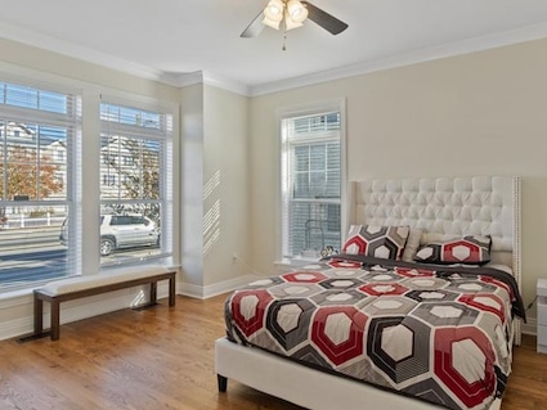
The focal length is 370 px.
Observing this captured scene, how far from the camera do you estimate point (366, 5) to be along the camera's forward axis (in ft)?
9.62

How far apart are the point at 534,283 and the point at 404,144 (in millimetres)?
1891

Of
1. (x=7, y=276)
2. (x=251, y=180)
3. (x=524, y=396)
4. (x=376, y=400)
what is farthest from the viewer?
(x=251, y=180)

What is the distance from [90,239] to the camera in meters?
4.36

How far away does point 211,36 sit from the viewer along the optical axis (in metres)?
3.70

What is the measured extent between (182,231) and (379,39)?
3411mm

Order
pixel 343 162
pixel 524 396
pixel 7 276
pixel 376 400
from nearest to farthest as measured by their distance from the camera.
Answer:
pixel 376 400, pixel 524 396, pixel 7 276, pixel 343 162

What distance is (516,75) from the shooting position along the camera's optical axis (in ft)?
10.7

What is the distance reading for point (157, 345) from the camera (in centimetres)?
348

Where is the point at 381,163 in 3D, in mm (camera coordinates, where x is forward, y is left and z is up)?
(4224, -1278, 483)

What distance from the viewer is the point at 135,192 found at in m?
4.79

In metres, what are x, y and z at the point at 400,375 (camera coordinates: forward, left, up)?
(1.78, -0.63, -0.84)

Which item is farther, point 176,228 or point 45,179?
point 176,228

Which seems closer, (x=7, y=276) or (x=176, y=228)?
(x=7, y=276)

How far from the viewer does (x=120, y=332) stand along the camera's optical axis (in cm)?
386

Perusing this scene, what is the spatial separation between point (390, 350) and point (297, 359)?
0.59 m

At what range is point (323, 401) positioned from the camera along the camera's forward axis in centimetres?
205

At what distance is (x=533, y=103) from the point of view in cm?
317

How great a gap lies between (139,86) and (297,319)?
3.74m

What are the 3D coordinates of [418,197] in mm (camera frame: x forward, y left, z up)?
(3803, -1559, 83)

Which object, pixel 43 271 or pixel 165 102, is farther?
pixel 165 102

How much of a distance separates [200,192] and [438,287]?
130 inches

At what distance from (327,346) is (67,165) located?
3497mm
